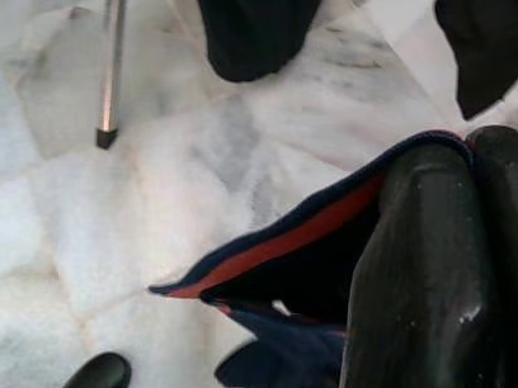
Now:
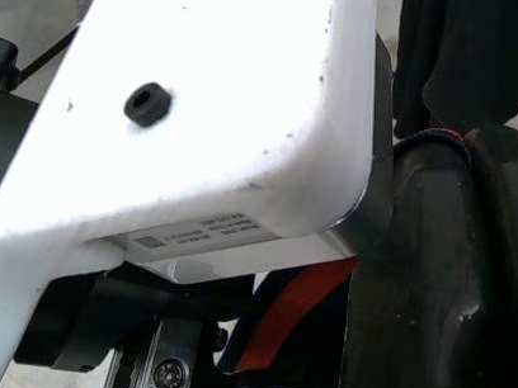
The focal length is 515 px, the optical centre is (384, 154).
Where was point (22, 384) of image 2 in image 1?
out of view
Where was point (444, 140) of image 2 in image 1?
on the gripper
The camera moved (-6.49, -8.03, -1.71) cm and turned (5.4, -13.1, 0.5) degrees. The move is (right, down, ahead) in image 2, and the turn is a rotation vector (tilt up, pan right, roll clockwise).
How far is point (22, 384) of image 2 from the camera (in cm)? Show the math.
In image 1: out of view, so can't triangulate
Estimated depth: about 82.2 cm
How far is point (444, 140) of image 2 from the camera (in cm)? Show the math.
In image 1: it moves with the camera, so can't triangulate
Estimated depth: about 7.9 cm
